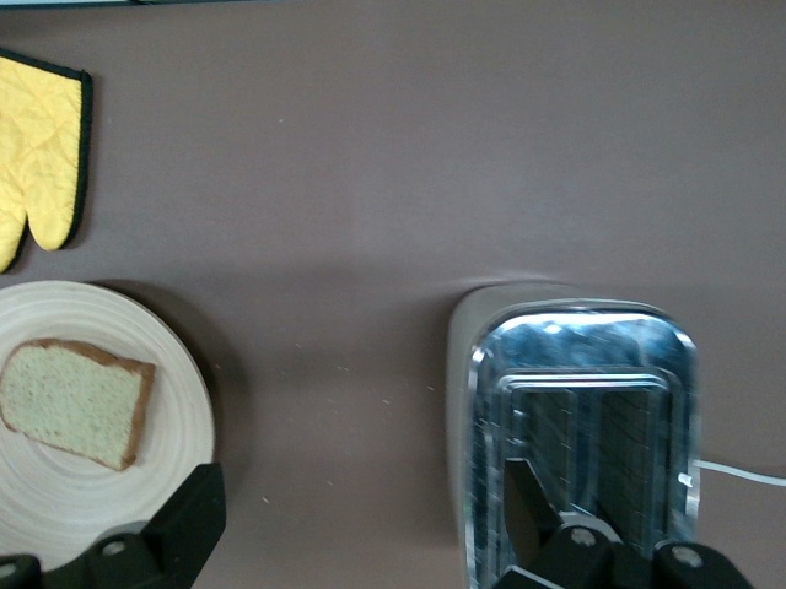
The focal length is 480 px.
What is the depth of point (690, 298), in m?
0.478
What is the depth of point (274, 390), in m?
0.501
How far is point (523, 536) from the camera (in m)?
0.124
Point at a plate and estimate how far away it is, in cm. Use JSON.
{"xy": [74, 503], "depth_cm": 50.3}
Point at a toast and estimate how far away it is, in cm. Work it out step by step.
Pixel: (74, 399)
Endpoints: (58, 448), (91, 345)
Size in the image = √((91 − 58)² + (448 − 345)²) = 108 px
Physical size ≈ 11.4 cm
Depth = focal length × physical size ÷ size in the image = 480 × 11.4 ÷ 108 = 50.7 cm
